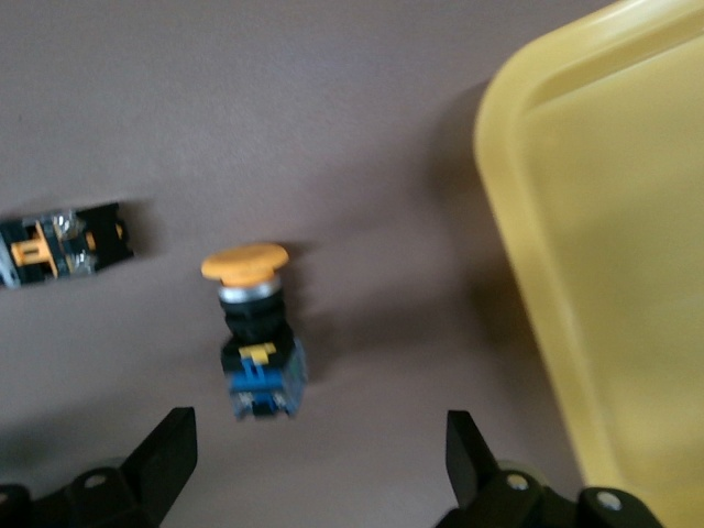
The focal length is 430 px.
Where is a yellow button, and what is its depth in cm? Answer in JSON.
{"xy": [243, 266], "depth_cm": 18.1}
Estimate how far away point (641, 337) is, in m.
0.210
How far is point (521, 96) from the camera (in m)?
0.158
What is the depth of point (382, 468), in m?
0.242
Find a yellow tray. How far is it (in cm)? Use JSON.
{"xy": [590, 145], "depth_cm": 18.8}
